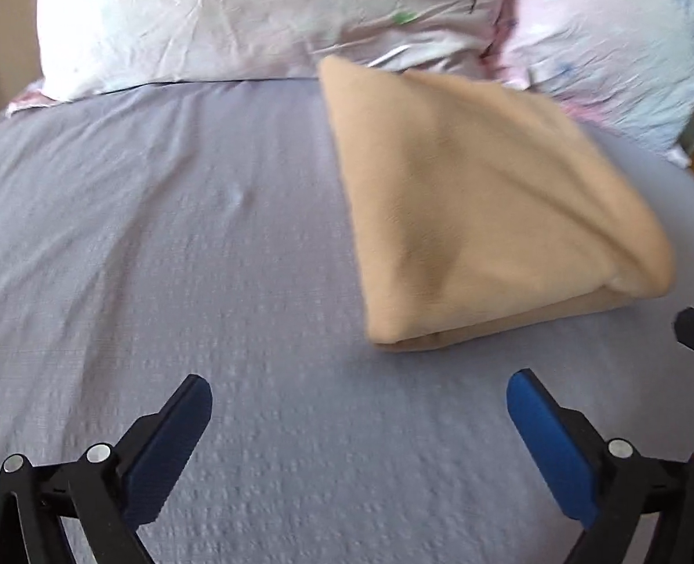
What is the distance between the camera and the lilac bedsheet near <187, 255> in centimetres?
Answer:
16.7
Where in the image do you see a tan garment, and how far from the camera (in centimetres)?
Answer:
<484, 208>, 16.7 centimetres
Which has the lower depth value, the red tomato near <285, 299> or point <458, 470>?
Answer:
Not visible.
